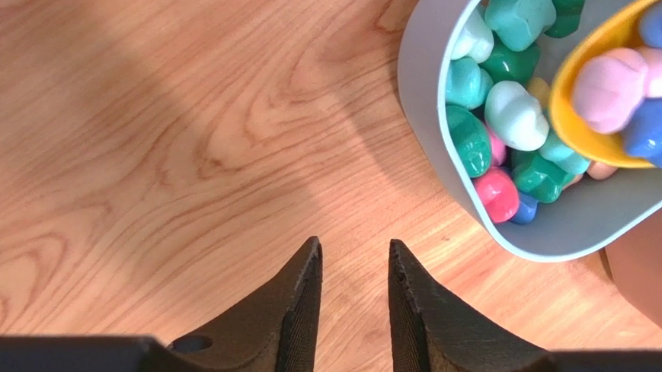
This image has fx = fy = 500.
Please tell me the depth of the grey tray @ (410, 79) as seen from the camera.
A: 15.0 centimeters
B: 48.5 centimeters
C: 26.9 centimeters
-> A
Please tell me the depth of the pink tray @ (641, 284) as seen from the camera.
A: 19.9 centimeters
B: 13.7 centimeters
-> A
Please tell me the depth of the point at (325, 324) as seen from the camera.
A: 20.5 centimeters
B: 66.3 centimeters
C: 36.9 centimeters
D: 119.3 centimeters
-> A
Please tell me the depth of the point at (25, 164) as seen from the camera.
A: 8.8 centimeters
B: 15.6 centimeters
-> B
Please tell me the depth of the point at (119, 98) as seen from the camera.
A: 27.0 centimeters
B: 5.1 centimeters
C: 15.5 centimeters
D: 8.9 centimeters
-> C
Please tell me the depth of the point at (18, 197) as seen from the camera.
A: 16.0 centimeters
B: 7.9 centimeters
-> A
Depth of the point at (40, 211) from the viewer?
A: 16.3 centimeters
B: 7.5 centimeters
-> A
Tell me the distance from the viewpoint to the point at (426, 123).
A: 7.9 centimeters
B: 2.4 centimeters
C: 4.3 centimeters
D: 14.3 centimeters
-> D
